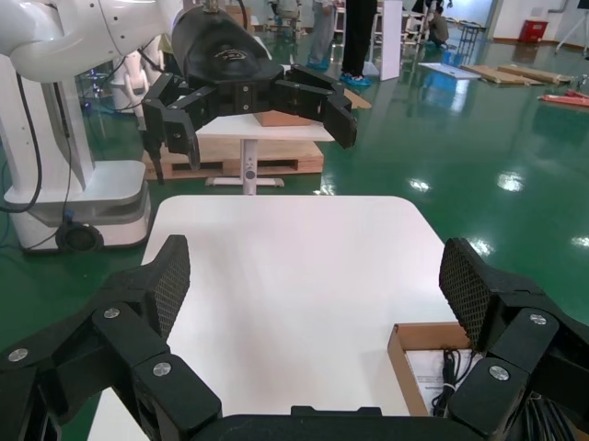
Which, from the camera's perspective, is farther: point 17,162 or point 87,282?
point 87,282

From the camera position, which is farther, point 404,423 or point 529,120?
point 529,120

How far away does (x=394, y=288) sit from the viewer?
0.67 metres

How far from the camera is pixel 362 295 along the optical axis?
65.9cm

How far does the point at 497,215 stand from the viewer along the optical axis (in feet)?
8.00

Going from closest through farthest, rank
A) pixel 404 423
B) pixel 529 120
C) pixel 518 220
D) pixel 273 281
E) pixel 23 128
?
pixel 404 423 < pixel 273 281 < pixel 23 128 < pixel 518 220 < pixel 529 120

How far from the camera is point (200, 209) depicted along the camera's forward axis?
0.89 m

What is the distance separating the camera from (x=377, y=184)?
2.73m

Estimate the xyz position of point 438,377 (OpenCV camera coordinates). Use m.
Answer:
(0.190, 0.207, 0.526)

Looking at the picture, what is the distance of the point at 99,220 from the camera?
1842 mm

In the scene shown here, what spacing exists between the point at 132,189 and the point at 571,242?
232.1 centimetres

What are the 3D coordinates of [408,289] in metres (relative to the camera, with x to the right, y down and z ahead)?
(0.189, 0.116, 0.668)

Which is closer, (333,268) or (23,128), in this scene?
(333,268)

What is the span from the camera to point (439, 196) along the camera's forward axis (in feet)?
8.61

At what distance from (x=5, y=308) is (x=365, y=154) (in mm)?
2446

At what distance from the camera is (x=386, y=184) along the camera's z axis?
8.959ft

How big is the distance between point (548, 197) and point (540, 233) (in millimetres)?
485

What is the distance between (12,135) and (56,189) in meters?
0.34

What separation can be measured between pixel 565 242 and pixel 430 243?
1902 mm

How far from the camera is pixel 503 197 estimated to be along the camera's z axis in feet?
8.57

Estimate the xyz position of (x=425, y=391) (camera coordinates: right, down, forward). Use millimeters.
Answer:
(168, 220, 510)

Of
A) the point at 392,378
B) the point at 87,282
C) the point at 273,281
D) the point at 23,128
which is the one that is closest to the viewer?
the point at 392,378

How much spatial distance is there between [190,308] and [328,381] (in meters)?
0.25
